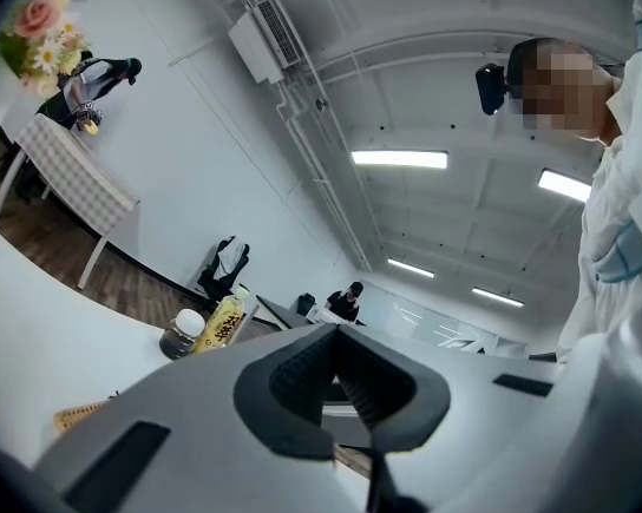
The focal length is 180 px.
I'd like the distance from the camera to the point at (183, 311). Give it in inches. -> Looks like 12.8 in.
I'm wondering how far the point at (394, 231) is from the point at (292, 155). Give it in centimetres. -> The distance is about 330.2 cm.
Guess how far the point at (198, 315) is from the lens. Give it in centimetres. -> Roughly 35.3 cm from the viewpoint.
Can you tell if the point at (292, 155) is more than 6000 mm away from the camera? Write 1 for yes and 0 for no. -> 0
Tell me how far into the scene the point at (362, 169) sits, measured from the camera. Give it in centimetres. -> It's about 328.4 cm away.
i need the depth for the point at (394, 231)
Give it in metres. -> Somewhere near 4.581 m.
